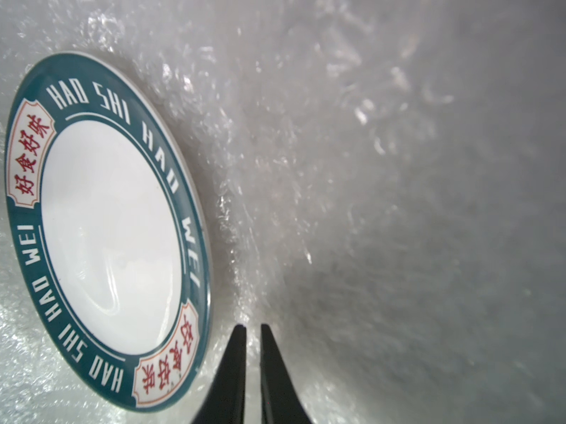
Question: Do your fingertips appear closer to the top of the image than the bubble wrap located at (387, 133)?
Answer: no

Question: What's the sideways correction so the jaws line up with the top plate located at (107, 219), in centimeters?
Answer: 8.9 centimeters left

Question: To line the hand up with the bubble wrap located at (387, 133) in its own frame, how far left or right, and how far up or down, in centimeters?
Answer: 4.0 centimeters right; 7.4 centimeters up

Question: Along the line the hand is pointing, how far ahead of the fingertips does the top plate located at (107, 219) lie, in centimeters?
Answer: 6.1 centimeters

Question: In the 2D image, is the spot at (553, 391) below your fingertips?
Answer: yes

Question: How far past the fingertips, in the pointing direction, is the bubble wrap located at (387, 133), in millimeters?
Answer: 12 millimeters

